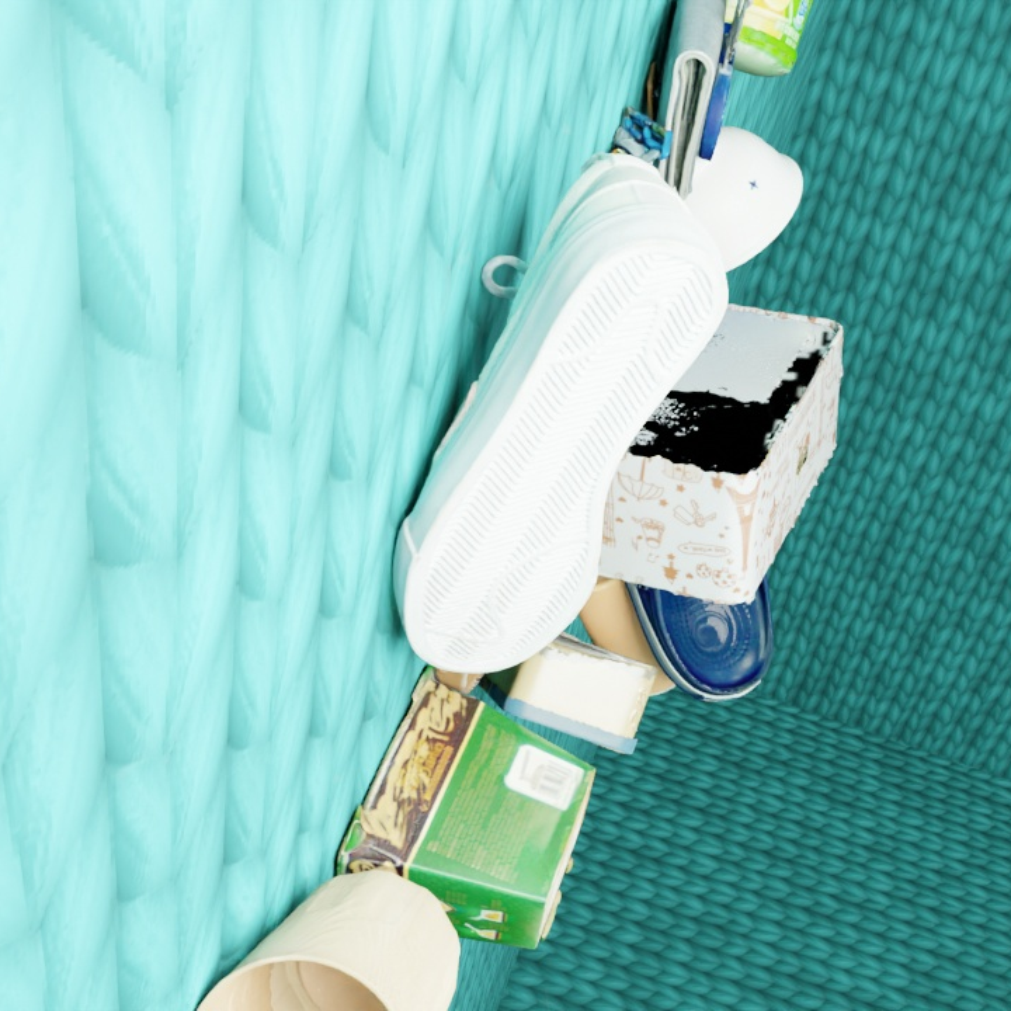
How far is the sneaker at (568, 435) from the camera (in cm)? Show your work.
Edges: (663, 180), (434, 668)
Physical size across the line of sight ≈ 22.3 cm
Size in the image = √((663 − 434)² + (668 − 180)²) = 539 px
Focal length ≈ 1290 px
Depth = focal length × physical size / size in the image = 1290 × 22.3 / 539 = 53.4 cm
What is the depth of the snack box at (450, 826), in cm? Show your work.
Edges: (553, 743), (461, 937)
Physical size across the line of sight ≈ 11.4 cm
Size in the image = √((553 − 461)² + (937 − 743)²) = 215 px
Depth = focal length × physical size / size in the image = 1290 × 11.4 / 215 = 68.4 cm
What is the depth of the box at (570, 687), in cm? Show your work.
Edges: (484, 677), (637, 730)
Physical size across the line of sight ≈ 10.4 cm
Size in the image = √((637 − 484)² + (730 − 677)²) = 162 px
Depth = focal length × physical size / size in the image = 1290 × 10.4 / 162 = 82.8 cm
